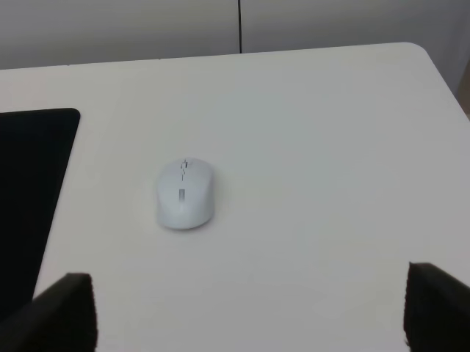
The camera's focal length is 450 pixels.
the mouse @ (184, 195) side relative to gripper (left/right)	left
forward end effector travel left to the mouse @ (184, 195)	12.7 inches
